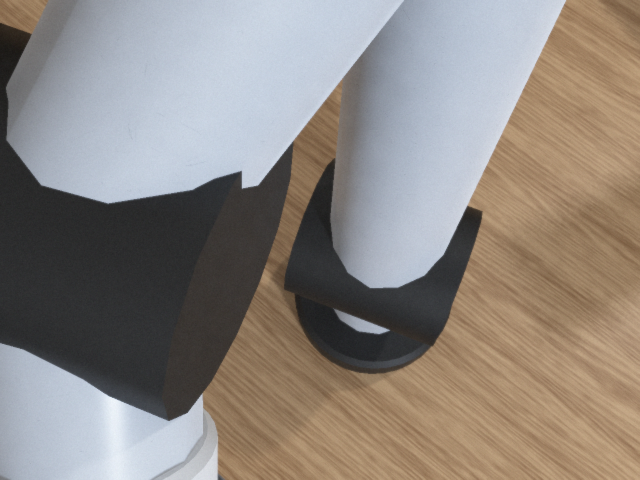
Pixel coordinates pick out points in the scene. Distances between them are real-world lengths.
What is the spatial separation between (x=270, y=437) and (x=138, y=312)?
1.290 ft

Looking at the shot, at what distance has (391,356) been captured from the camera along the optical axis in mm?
530

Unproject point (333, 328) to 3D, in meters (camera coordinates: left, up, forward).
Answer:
(-0.009, -0.061, 0.536)

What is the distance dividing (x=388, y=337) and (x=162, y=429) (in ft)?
1.08

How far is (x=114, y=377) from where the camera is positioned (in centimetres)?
18.6

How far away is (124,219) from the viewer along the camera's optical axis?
174mm

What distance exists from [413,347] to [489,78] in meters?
0.32

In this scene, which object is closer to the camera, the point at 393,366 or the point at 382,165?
the point at 382,165

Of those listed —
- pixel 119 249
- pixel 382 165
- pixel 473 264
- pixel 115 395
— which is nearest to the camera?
pixel 119 249

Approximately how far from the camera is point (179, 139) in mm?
166

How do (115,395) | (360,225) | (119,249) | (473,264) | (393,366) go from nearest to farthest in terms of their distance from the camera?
(119,249) < (115,395) < (360,225) < (393,366) < (473,264)

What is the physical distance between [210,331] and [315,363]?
0.36m

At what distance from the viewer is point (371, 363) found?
1.738 feet

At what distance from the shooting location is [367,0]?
0.15 meters

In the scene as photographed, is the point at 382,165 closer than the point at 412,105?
No

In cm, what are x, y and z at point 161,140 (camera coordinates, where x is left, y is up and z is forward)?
(3.4, 2.1, 16.5)

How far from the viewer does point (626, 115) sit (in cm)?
62.3

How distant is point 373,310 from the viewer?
435mm

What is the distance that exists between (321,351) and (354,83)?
0.31 metres

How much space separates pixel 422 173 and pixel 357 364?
26.1 cm

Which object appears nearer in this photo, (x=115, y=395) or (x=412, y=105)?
(x=115, y=395)

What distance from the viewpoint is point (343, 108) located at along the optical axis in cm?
30.8

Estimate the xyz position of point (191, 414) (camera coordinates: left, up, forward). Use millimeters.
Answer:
(38, -52, 228)
